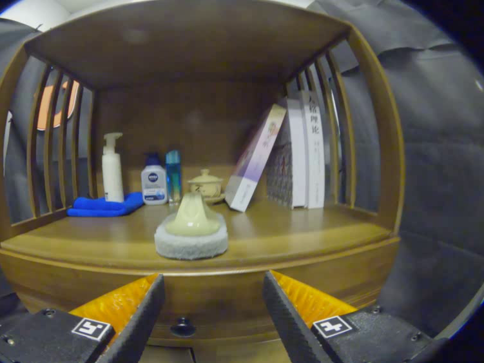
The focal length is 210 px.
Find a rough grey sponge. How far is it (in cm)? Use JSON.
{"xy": [187, 247], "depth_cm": 18.4}
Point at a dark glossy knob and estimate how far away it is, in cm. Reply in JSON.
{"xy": [183, 330], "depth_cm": 17.1}
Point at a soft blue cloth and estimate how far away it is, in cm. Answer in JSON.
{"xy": [89, 207], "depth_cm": 37.7}
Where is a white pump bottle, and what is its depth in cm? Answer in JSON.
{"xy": [112, 169], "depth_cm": 43.5}
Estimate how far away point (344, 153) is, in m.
0.315
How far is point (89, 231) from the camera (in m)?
0.273
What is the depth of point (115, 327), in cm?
7.1
